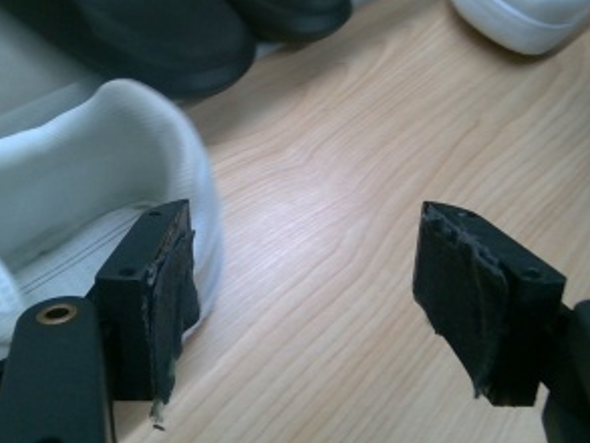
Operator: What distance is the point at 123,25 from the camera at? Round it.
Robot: 23 centimeters.
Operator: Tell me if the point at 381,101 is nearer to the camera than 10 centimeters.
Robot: No.
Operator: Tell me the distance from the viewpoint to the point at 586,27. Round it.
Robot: 44 centimeters.
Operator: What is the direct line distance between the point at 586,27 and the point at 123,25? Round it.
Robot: 43 centimeters.
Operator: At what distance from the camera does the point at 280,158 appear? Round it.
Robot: 26 centimeters.
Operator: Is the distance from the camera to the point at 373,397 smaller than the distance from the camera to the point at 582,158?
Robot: Yes.
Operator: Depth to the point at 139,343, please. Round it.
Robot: 7 centimeters.
